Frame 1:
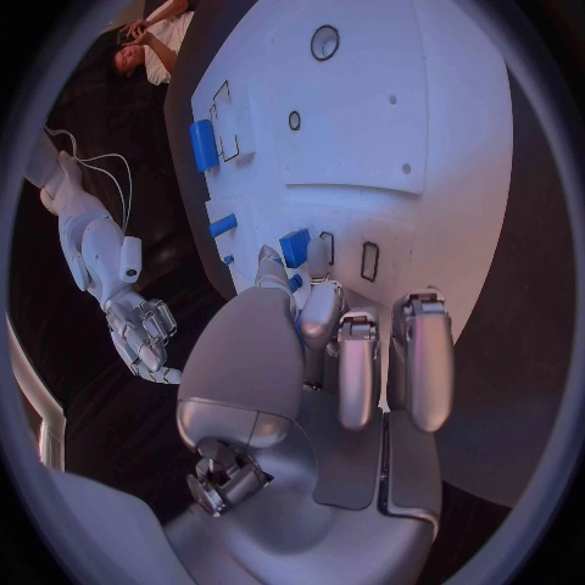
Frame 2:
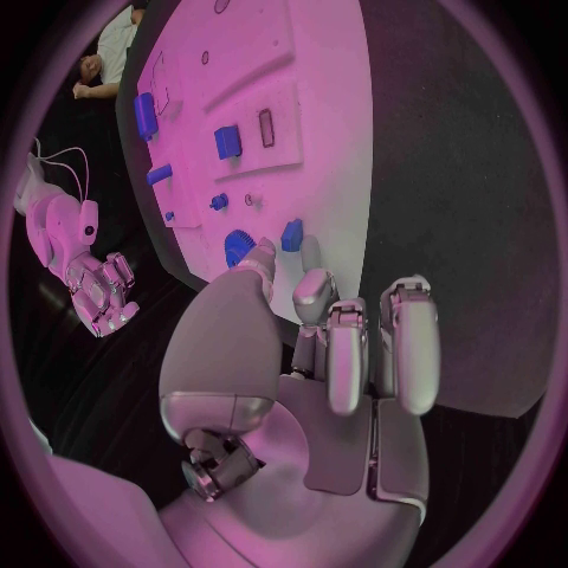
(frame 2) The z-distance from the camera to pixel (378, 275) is fourteen centimetres.
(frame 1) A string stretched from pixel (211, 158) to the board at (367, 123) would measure twenty-one centimetres.
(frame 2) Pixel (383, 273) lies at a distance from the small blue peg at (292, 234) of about nine centimetres.
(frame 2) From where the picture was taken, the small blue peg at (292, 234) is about thirteen centimetres away.
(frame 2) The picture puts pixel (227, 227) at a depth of twenty-one centimetres.
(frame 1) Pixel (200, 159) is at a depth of eighteen centimetres.
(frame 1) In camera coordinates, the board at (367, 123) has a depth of seven centimetres.
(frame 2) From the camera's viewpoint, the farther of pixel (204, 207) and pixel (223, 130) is pixel (204, 207).
